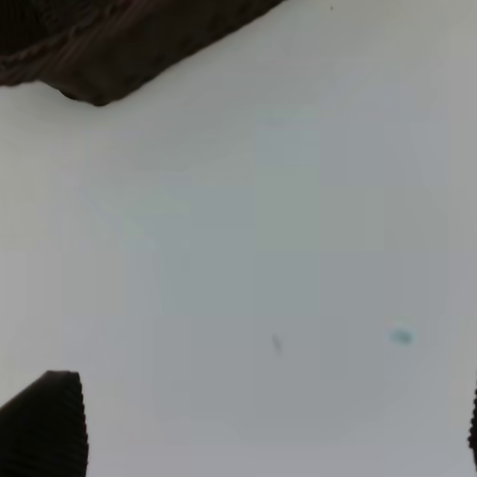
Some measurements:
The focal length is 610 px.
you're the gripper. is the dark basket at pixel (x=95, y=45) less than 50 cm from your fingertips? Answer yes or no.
yes
